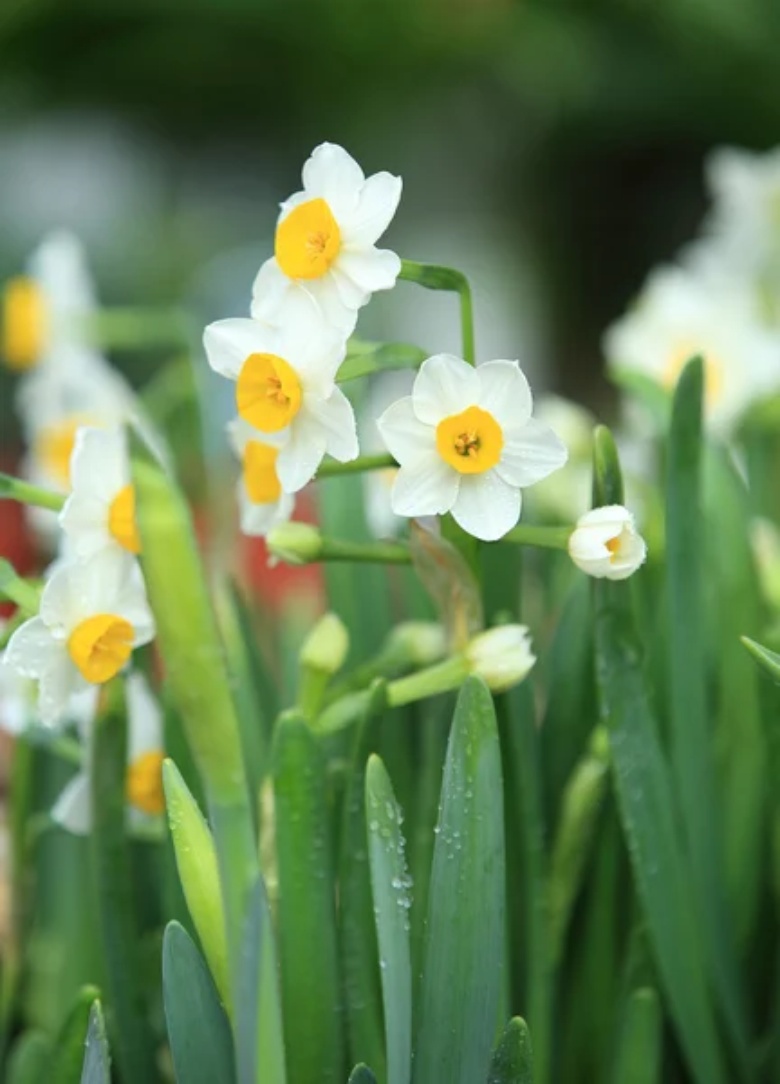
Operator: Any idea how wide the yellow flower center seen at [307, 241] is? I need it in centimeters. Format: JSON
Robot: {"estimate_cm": 1.5}
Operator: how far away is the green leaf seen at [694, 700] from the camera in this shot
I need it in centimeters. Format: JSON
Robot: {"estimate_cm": 40.6}
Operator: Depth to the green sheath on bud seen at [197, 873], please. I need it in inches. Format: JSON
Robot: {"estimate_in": 13.8}
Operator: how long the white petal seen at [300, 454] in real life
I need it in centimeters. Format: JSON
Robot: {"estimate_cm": 1.4}
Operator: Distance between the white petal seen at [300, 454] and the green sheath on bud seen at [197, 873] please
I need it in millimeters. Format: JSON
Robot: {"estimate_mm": 77}
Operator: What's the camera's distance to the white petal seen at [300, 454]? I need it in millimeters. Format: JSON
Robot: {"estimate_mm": 356}
